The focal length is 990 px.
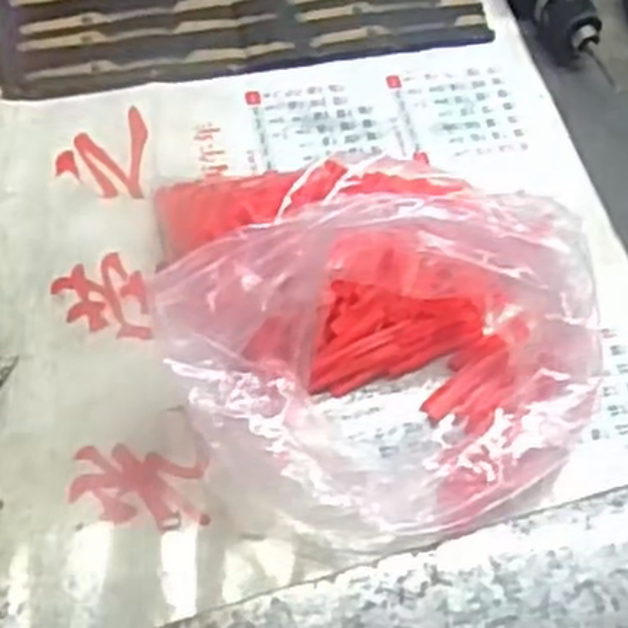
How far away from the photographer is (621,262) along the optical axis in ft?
1.413

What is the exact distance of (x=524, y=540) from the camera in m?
0.331

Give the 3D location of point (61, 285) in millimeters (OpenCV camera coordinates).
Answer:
(-105, -12, 416)

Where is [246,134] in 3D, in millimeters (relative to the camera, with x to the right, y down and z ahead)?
(-32, -85, 469)

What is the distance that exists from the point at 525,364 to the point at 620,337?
0.196 feet

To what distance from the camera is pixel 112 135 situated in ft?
1.526

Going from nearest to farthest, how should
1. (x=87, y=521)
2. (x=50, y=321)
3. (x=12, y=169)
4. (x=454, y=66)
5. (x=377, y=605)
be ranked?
(x=377, y=605), (x=87, y=521), (x=50, y=321), (x=12, y=169), (x=454, y=66)

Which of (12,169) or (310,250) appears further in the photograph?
(12,169)

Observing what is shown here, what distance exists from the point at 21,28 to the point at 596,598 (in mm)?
373

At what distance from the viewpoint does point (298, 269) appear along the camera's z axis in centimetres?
36.2

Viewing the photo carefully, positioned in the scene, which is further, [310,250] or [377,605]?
[310,250]

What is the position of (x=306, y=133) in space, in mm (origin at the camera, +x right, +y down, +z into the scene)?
(-4, -86, 472)

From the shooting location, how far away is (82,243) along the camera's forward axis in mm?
429

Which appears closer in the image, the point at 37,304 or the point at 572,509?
the point at 572,509

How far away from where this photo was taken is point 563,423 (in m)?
0.353

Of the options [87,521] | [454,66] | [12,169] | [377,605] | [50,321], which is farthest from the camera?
[454,66]

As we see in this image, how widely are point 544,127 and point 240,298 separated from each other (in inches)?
7.87

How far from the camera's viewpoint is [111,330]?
15.85 inches

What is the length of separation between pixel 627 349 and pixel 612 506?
0.285ft

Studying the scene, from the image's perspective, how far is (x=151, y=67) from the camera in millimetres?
485

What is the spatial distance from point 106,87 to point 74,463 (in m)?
0.197

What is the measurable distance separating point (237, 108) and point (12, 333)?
0.155 m

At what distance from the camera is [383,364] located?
396 mm
